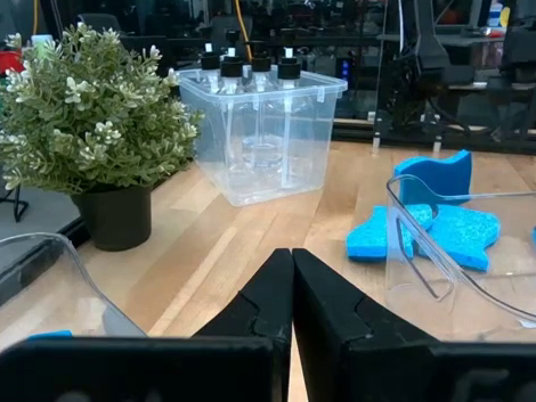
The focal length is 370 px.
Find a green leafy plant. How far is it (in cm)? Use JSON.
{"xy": [92, 132], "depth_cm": 30.2}
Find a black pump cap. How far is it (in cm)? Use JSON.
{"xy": [233, 64], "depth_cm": 49.5}
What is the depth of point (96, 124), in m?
0.305
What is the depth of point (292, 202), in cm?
50.3
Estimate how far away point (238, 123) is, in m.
0.430
